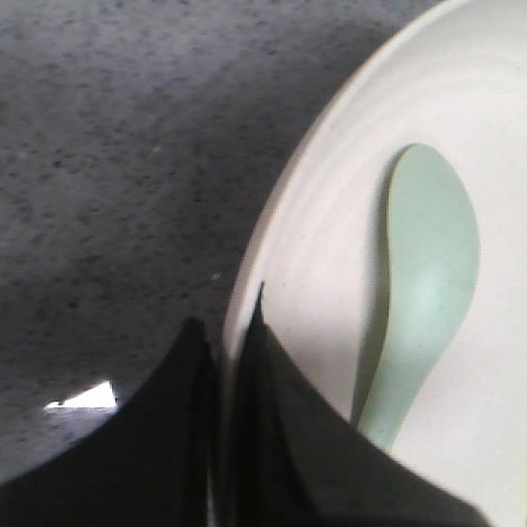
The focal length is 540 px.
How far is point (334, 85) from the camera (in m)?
0.233
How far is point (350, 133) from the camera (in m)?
0.155
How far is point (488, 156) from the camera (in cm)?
19.1
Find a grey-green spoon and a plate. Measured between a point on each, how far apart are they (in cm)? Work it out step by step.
Grey-green spoon: at (433, 230), depth ≈ 18.1 cm
Plate: at (479, 81), depth ≈ 17.8 cm
Difference in the image plane ≈ 5.0 cm
Depth difference = 18.1 - 17.8 = 0.3 cm
Straight-line distance = sqrt(difference in the image plane^2 + depth difference^2) = sqrt(5.0^2 + 0.3^2) = 5.0 cm
